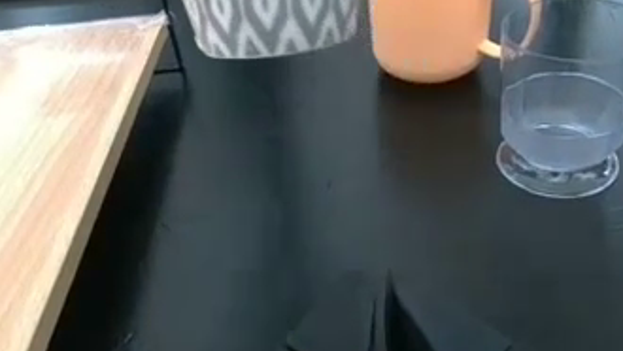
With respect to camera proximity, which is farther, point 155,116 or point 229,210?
point 155,116

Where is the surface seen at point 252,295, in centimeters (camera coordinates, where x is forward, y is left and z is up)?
(27.6, 2.7, -5.4)

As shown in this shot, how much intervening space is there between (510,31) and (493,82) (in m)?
0.090

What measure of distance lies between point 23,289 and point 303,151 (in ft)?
0.553

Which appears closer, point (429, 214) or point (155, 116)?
point (429, 214)

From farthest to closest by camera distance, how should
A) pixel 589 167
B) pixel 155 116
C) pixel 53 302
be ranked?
pixel 155 116 > pixel 589 167 > pixel 53 302

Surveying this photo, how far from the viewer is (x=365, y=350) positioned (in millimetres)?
72

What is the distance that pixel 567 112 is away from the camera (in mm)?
282

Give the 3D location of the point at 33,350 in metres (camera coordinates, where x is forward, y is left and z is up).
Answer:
(0.226, 0.104, -0.065)

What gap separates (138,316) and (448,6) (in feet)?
0.800

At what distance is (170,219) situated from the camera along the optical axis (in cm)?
32.3

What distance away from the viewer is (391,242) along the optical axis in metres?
0.293

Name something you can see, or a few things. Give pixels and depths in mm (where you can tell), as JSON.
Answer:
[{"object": "glass cup", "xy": [580, 112]}, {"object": "orange-yellow mug", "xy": [433, 0], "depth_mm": 360}]

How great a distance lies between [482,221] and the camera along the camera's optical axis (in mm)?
299

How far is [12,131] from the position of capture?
13.21 inches

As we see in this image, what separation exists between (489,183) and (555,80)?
2.68 inches

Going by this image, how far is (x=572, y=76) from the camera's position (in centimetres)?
26.9

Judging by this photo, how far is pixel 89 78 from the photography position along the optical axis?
37.3 centimetres
